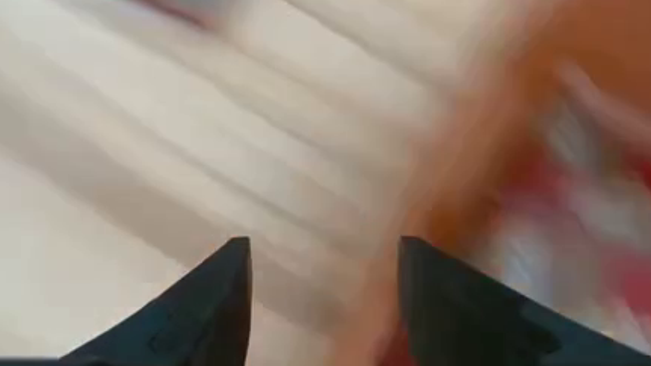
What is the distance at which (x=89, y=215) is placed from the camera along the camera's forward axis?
0.255 m

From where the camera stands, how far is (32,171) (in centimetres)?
25.5

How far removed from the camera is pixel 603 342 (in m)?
0.066

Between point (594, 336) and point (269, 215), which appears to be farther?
point (269, 215)

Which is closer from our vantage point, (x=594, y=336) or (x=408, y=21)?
(x=594, y=336)

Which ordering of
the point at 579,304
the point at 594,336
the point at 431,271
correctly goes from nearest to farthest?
the point at 594,336, the point at 431,271, the point at 579,304

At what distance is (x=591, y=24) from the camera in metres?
0.255

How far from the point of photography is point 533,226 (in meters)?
0.252

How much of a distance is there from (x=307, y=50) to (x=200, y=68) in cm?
5.8

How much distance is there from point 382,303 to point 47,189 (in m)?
0.189

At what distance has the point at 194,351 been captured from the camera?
0.059 m

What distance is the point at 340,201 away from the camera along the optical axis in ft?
0.839

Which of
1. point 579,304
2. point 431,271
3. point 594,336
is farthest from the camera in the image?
point 579,304

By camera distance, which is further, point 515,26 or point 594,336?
point 515,26

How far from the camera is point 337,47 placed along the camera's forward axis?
256mm

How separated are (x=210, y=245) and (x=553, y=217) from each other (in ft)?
0.569

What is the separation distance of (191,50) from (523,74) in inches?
6.77

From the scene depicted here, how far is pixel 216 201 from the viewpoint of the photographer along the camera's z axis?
25.5 cm

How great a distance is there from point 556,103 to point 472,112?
41 millimetres

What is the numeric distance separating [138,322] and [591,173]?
0.244 meters

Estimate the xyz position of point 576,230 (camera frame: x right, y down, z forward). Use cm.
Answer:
(12.2, 2.3, 25.1)

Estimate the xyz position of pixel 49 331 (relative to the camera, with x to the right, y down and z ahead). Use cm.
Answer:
(-15.1, 8.1, 25.5)

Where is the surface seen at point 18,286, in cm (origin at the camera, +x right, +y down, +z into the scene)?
(-16.8, 5.7, 25.5)
